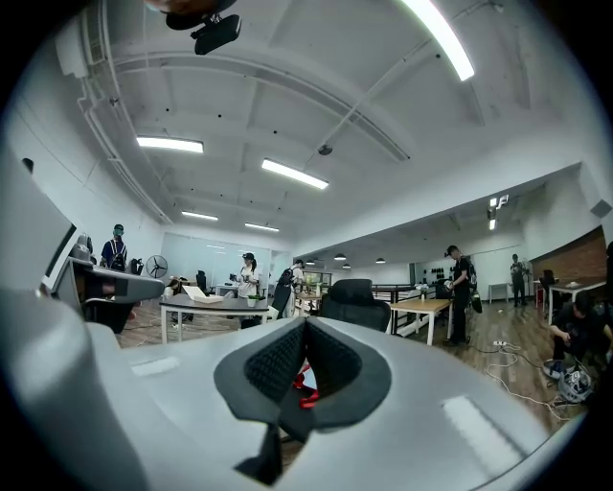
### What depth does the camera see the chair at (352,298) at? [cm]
92.6 cm

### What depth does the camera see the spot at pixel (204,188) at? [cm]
389.8 cm

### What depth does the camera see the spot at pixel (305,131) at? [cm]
222.8 cm

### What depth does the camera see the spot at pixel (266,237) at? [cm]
602.6 cm

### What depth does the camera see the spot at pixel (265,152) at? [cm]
275.6 cm

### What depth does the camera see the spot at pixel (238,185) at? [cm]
390.6 cm

